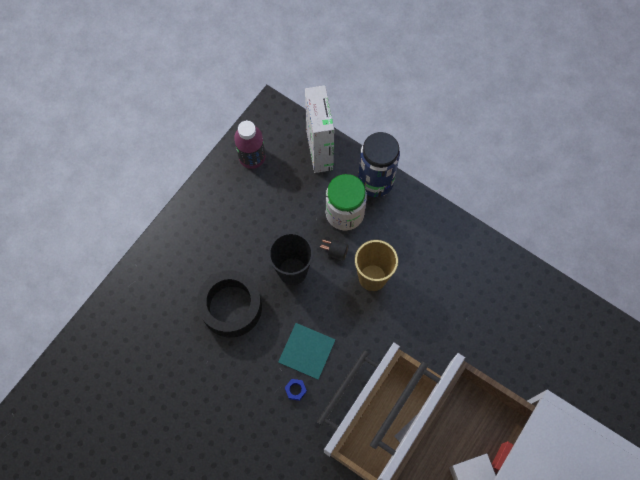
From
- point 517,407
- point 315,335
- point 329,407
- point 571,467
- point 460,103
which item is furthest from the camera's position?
point 460,103

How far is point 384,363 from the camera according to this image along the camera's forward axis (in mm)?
1281

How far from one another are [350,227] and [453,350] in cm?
28.2

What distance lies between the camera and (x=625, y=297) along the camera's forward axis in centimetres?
213.5

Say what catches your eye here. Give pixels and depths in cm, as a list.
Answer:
- box [319, 128]: 132.7 cm
- bottle [249, 145]: 140.2 cm

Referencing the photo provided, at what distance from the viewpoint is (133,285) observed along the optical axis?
1410 millimetres

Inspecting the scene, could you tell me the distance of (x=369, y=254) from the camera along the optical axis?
1.371m

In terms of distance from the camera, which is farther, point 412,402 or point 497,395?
point 412,402

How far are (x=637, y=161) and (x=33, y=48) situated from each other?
1811 mm

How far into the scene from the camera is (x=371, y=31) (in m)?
2.410

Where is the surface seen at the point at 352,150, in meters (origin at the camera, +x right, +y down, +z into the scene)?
(0.061, -0.169, 1.495)

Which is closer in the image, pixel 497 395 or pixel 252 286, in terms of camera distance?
pixel 497 395

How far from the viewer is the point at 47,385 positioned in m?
1.352

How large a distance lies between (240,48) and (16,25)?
0.691m

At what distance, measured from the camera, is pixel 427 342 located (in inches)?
54.13

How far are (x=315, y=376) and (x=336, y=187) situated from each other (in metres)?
0.325

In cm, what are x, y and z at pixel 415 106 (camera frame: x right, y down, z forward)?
(28.0, -39.1, 232.6)

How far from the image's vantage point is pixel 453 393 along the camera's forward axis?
3.815 feet
